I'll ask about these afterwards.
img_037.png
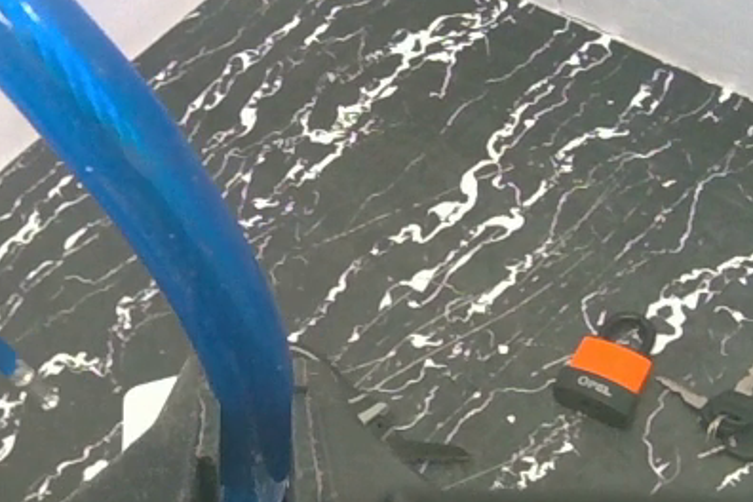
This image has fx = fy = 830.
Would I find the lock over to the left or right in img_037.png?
right
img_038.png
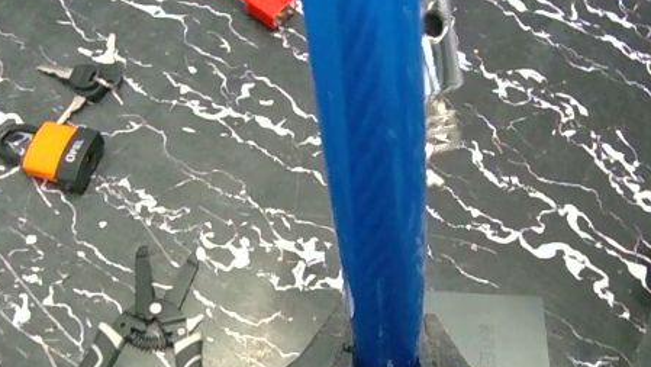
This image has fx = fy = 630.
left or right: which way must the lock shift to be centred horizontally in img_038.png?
right
